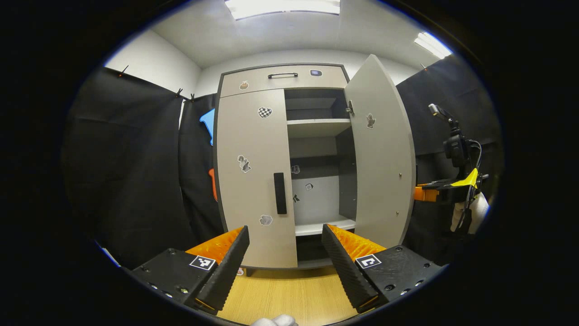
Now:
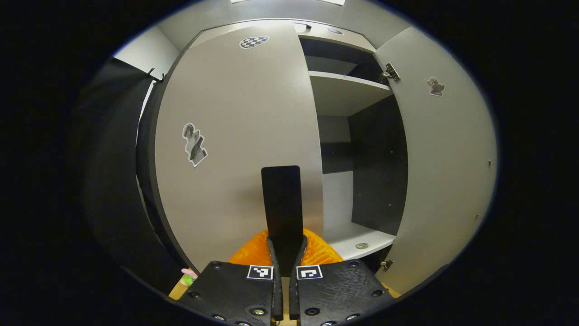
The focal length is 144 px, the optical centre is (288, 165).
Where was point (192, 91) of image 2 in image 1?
[233, 137]
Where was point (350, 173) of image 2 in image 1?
[336, 177]
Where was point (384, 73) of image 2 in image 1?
[347, 109]
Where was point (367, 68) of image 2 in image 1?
[340, 102]
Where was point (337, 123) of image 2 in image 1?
[328, 141]
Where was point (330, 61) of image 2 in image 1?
[316, 99]
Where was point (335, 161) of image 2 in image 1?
[326, 169]
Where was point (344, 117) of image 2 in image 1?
[333, 137]
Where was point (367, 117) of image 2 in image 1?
[343, 138]
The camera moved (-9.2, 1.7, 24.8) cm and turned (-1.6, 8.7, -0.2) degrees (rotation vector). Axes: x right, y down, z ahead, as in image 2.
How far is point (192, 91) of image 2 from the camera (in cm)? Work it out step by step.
In image 1: (233, 137)
Lens distortion: too large to triangulate
Depth by eye ≈ 16.5 cm
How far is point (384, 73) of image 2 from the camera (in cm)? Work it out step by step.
In image 1: (347, 109)
Lens distortion: too large to triangulate
Depth by eye ≈ 21.7 cm
